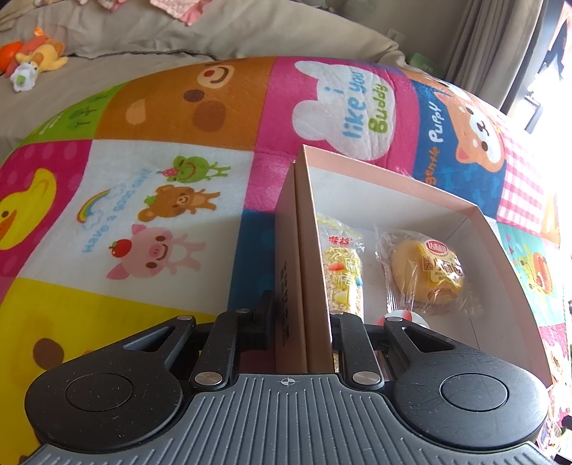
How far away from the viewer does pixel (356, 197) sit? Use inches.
8 in from the camera.
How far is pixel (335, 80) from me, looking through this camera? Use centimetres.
About 29 cm from the camera.
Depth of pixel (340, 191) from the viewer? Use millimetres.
It's about 205 mm away.
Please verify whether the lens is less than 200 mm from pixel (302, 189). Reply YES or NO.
YES
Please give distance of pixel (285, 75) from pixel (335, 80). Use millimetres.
It's about 63 mm.
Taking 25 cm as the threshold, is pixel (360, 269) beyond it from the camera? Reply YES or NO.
NO
